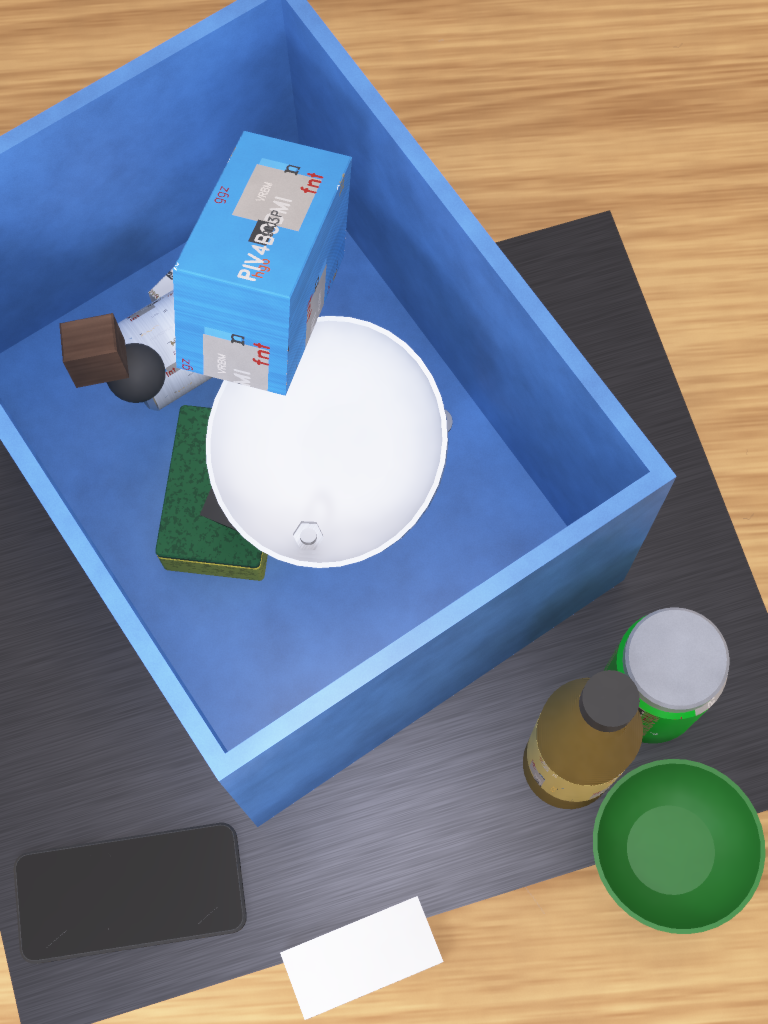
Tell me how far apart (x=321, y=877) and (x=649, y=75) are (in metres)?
0.648

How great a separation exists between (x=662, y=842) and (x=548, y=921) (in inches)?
3.56

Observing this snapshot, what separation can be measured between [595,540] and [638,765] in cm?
22.2

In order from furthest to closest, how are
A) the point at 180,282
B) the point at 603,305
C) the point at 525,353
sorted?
the point at 603,305, the point at 525,353, the point at 180,282

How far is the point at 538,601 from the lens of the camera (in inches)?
36.88

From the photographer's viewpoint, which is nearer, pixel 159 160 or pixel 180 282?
pixel 180 282

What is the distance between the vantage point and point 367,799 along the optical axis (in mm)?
1029

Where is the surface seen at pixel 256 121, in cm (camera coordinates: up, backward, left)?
(26.9, -107.0, 8.8)

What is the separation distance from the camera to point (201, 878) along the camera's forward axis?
3.303 feet

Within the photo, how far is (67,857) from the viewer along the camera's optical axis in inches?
39.84

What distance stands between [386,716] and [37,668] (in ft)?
0.847

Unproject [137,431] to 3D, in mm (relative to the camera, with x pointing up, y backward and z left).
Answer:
(57, -1107, 175)

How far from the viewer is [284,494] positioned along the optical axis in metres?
0.984

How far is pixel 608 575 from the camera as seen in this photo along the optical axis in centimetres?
101.4

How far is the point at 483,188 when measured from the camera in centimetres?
116.5

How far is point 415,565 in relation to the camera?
1.074m

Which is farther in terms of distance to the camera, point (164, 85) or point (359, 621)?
point (359, 621)
